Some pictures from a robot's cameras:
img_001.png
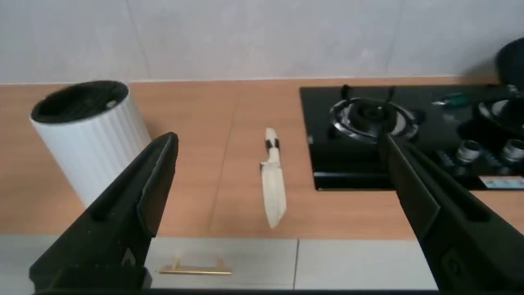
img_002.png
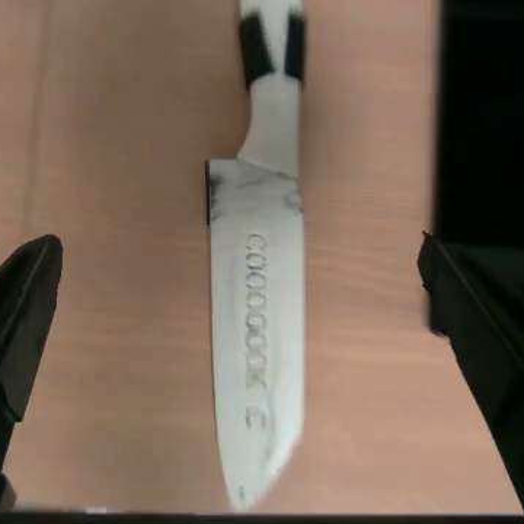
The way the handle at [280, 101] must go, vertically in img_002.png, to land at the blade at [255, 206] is down.
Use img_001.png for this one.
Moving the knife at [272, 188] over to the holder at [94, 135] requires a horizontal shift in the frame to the left.
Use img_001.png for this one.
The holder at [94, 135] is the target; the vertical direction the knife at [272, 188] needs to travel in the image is up.
